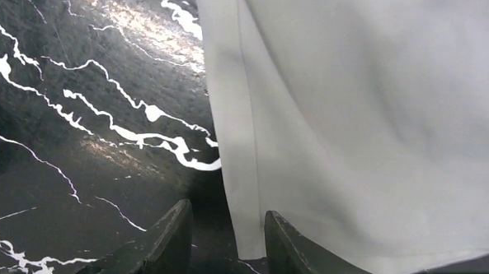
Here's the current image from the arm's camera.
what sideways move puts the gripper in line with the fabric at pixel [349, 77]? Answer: Right 0.051 m.
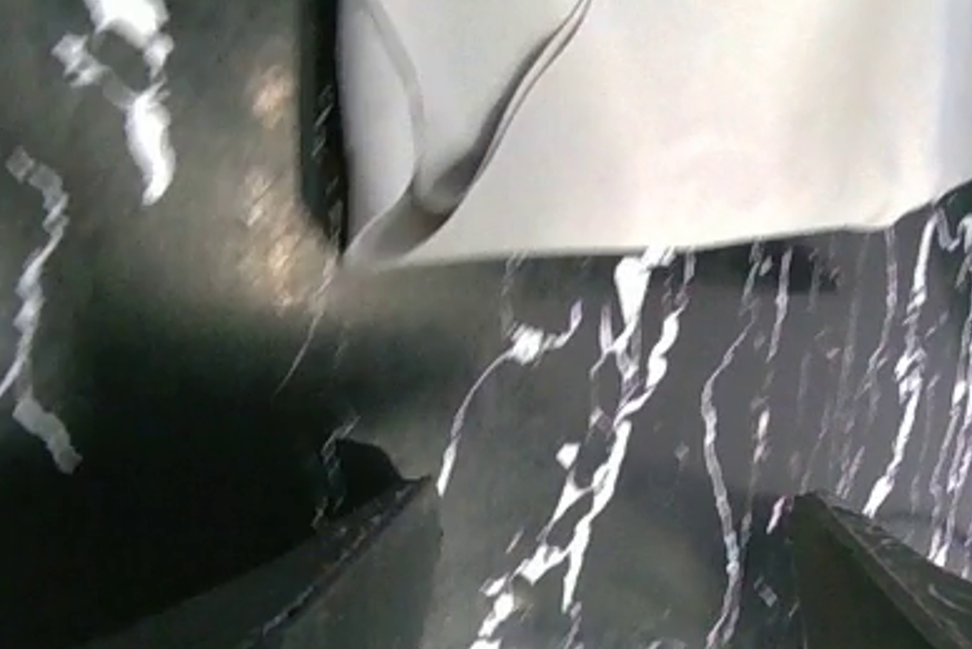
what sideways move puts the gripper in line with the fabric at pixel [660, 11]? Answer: Right 0.008 m.
